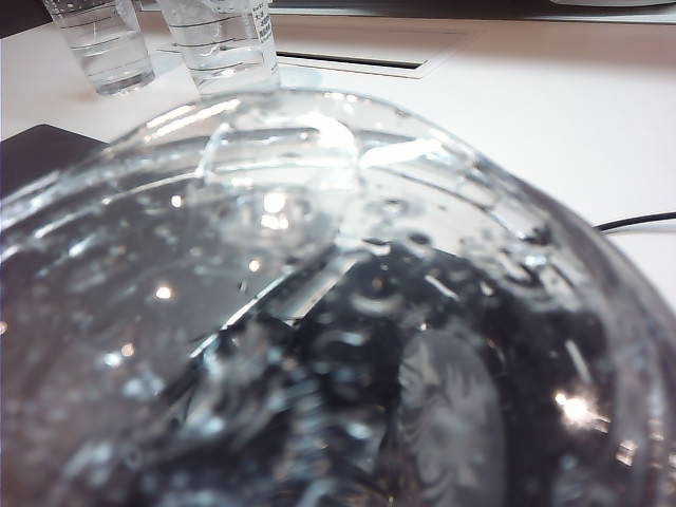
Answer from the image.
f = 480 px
the point at (3, 118) vs the point at (268, 31) closest:
the point at (268, 31)
the point at (359, 22) vs the point at (201, 41) closest:
the point at (201, 41)
the point at (11, 73) vs the point at (284, 42) closest:
the point at (284, 42)
the point at (34, 147) observed depth:
37 cm
the point at (11, 73)–the point at (268, 31) distance:
51 cm
